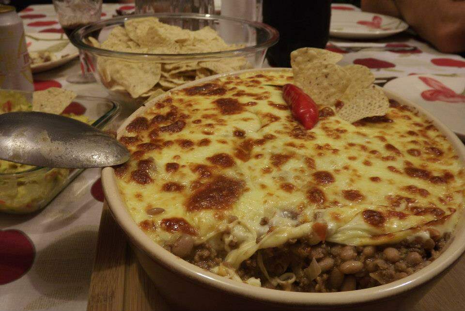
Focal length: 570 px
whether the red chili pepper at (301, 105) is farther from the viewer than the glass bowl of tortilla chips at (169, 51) no
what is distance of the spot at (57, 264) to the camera 51.6cm
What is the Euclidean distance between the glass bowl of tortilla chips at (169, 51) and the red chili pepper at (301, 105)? 23.3cm
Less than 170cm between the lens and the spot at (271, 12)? yes
